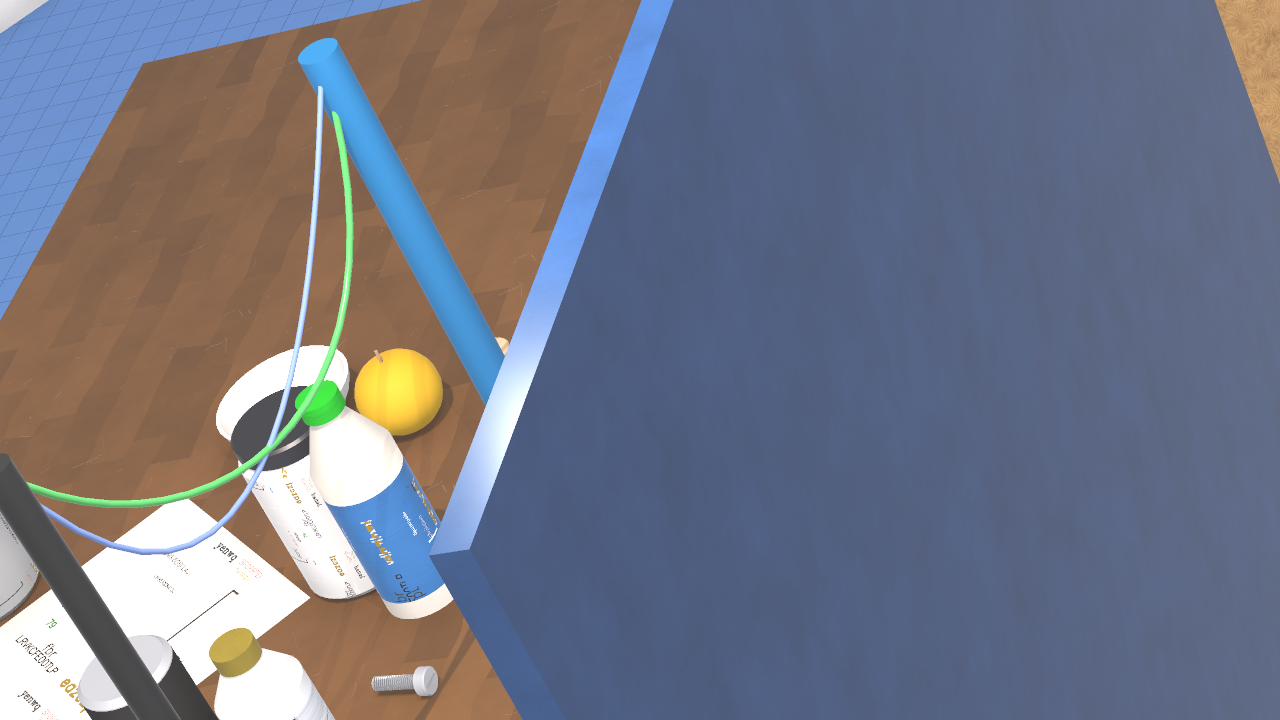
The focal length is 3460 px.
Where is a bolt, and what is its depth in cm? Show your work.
Location: (415, 681)
Opposite edges: (372, 681), (437, 681)
Apparent size = 437 - 372 = 65 px
Actual size ≈ 4.4 cm
Depth = focal length × actual size / apparent size = 3460 × 4.4 / 65 = 234.2 cm
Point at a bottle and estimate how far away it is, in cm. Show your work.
Location: (375, 503)
Opposite edges: (336, 521), (414, 476)
Apparent size = √((414 - 336)² + (521 - 476)²) = 90 px
Actual size ≈ 5.9 cm
Depth = focal length × actual size / apparent size = 3460 × 5.9 / 90 = 226.8 cm
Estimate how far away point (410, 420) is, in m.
2.445
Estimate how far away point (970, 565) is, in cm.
206.3
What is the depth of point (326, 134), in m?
2.867
